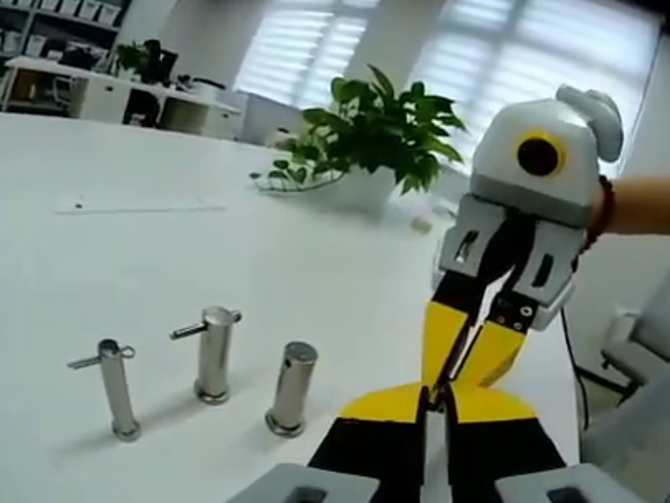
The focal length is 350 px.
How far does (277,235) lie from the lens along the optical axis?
0.531 m

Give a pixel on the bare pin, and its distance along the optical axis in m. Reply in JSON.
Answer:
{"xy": [291, 388], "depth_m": 0.193}

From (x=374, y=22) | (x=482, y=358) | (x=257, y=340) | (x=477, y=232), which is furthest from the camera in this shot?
(x=374, y=22)

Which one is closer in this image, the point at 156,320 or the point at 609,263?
the point at 156,320

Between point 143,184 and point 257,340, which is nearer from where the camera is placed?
point 257,340

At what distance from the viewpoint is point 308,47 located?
3335mm

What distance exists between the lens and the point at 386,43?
106.10 inches

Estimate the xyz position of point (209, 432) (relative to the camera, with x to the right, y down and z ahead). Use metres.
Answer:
(-0.084, 0.110, 0.187)

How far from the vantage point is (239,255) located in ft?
1.399

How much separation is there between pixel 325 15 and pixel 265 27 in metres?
1.044

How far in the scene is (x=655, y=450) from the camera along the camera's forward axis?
0.502ft

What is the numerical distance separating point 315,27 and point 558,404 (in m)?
3.999

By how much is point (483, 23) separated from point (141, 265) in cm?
291.0

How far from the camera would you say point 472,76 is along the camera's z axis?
2.262 metres

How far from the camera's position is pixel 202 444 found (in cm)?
17.6

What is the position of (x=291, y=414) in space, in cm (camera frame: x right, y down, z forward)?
(-3.2, 10.1, 20.2)

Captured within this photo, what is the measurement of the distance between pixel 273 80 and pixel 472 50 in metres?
2.293

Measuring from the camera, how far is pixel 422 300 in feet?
1.580
